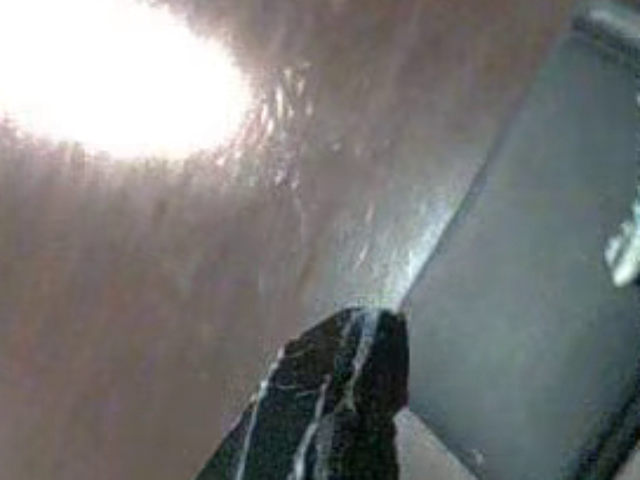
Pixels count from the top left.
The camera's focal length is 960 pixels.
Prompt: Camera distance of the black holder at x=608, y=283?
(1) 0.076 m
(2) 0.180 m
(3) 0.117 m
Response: 2

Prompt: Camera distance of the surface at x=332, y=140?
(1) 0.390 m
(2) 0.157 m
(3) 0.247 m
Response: 3

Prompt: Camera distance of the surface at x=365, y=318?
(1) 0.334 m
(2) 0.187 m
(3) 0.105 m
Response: 3

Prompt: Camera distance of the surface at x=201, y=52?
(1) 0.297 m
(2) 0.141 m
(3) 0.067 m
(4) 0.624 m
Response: 1

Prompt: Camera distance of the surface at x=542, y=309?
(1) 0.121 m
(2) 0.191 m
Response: 2

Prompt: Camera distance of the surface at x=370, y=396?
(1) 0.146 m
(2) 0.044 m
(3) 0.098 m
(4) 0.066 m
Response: 3

